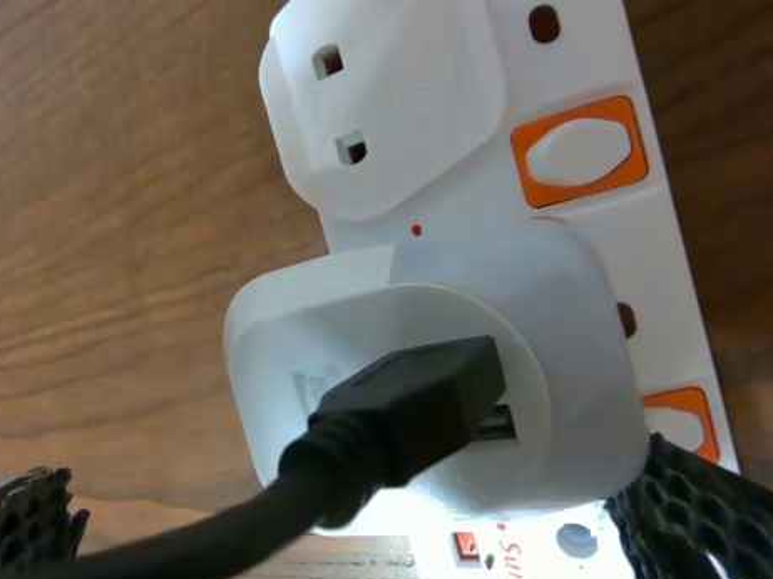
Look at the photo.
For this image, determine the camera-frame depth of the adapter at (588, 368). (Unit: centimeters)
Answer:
7.2 centimetres
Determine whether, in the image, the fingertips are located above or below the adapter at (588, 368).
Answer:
below
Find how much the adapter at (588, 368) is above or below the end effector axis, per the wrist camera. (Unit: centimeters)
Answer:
up: 3.2 centimetres
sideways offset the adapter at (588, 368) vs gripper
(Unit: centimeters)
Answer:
right: 3.6 centimetres
